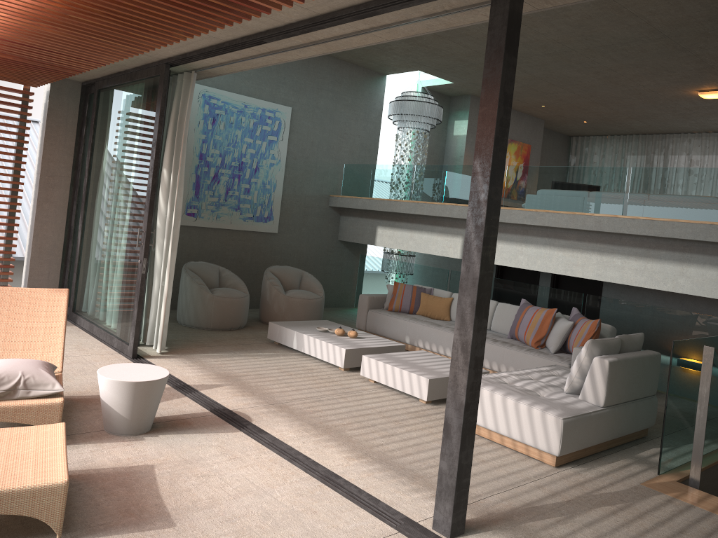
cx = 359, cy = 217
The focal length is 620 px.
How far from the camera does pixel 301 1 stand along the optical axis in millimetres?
3424

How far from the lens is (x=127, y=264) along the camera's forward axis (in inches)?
251

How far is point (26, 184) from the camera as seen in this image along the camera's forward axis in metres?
12.5

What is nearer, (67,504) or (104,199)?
(67,504)

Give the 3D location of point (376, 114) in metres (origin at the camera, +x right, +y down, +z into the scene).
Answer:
(0.33, -1.87, 11.31)

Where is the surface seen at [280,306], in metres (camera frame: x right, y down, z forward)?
(-1.07, 1.23, 8.52)

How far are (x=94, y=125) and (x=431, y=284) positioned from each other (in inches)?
214

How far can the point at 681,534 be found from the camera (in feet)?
11.7

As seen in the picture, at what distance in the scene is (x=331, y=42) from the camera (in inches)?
191

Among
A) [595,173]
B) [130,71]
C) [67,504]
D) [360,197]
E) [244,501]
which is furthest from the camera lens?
[360,197]

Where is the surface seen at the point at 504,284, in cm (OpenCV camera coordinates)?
(208, 96, 886)

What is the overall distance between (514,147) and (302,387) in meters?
9.00

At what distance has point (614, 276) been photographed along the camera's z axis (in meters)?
7.15

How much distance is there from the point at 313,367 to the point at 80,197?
12.4 ft

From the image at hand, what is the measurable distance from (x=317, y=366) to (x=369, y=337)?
2.90ft

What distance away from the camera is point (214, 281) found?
8287mm

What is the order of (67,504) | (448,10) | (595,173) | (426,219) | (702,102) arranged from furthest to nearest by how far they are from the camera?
(702,102) → (426,219) → (595,173) → (448,10) → (67,504)

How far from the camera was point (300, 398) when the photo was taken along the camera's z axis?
5.37 metres

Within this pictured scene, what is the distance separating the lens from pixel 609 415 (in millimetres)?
4769

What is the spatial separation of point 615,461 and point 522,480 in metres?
1.02

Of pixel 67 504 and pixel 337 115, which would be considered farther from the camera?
pixel 337 115

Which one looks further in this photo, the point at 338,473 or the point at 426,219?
the point at 426,219

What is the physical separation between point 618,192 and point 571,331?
172 centimetres
